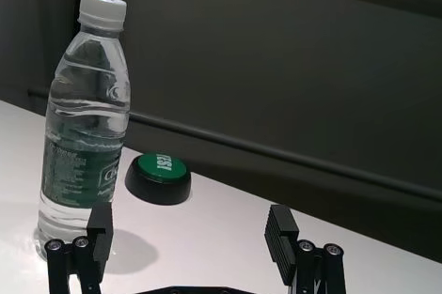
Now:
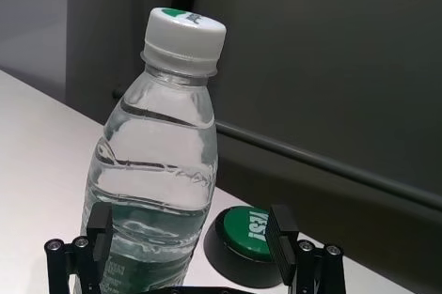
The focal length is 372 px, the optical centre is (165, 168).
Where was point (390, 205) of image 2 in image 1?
[269, 168]
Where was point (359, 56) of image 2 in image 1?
[231, 50]
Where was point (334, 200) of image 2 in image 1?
[227, 170]
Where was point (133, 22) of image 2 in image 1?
[41, 25]
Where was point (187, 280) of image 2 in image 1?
[115, 204]
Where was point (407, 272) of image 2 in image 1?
hidden
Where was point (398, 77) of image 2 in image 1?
[260, 65]
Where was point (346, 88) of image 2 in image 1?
[225, 76]
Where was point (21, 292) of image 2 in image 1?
out of view
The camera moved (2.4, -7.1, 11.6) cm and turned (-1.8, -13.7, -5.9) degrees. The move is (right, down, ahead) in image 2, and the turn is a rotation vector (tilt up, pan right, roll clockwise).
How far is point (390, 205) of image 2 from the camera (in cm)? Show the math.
Same point in image 1: (269, 168)
Lens distortion: small
Corrected for the turn = (269, 168) rotated by (1.8, 13.7, 5.9) degrees = (374, 172)
Disparity in y = 172 - 205 = -33 px
Pixels from centre = 172 - 168 = 4 px
Depth = (focal length · move down - pixels from centre · move ahead) / disparity = (372 · (-7.1) - 4 · 11.6) / (-33) = (-2641.2 - 46.4) / (-33) = -2687.6 / (-33) = 81.4 cm
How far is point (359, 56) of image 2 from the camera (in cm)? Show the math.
Same point in image 1: (231, 50)
Lens distortion: small
Corrected for the turn = (231, 50) rotated by (1.8, 13.7, 5.9) degrees = (344, 40)
Disparity in y = 40 - 56 = -16 px
Pixels from centre = 40 - 168 = -128 px
Depth = (focal length · move down - pixels from centre · move ahead) / disparity = (372 · (-7.1) - (-128) · 11.6) / (-16) = (-2641.2 - (-1484.8)) / (-16) = -1156.4 / (-16) = 72.3 cm
